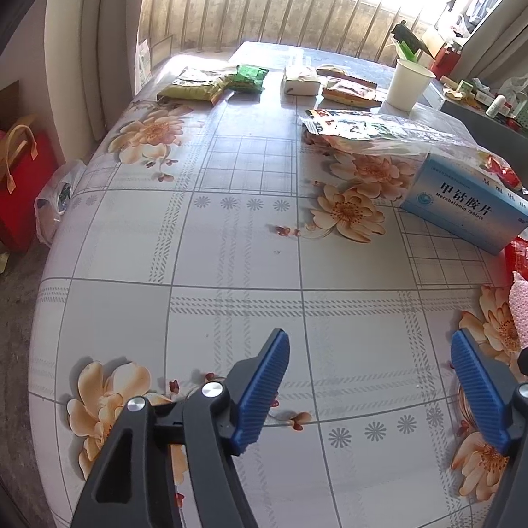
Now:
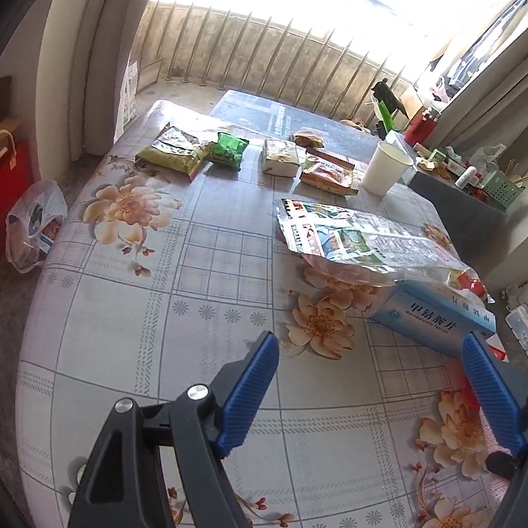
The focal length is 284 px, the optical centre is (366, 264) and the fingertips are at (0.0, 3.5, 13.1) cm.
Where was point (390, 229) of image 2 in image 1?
[415, 126]
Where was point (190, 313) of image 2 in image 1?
[211, 206]
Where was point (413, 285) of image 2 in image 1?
[439, 162]
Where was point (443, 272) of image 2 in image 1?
[470, 153]
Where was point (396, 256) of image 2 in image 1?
[421, 140]
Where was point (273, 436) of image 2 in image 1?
[292, 319]
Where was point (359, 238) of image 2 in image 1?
[383, 128]
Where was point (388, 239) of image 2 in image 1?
[413, 131]
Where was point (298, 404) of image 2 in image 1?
[322, 285]
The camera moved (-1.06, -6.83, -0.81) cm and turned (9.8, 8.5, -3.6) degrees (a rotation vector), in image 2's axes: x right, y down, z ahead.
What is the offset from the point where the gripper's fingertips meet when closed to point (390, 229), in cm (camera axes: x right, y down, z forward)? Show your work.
Match in image 1: (415, 126)
Lens distortion: too large to triangulate
Estimated depth ≈ 35.9 cm
Right of the camera ≈ 2.9 cm
Down from the camera ≈ -4.5 cm
From the fingertips = (right, down, depth) − fingertips = (2.9, -4.5, 35.9) − (0.0, 3.5, 13.1) = (2.9, -8.0, 22.8) cm
If I closed now, would that point be between the fingertips? no
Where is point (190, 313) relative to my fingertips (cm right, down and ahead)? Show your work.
Match in image 1: (211, 206)
Lens distortion: too large to triangulate
Estimated depth ≈ 21.0 cm
Right of the camera ≈ -15.4 cm
Down from the camera ≈ 4.3 cm
From the fingertips = (right, down, depth) − fingertips = (-15.4, 4.3, 21.0) − (0.0, 3.5, 13.1) = (-15.4, 0.8, 7.9) cm
If I closed now, would that point be between the fingertips? no
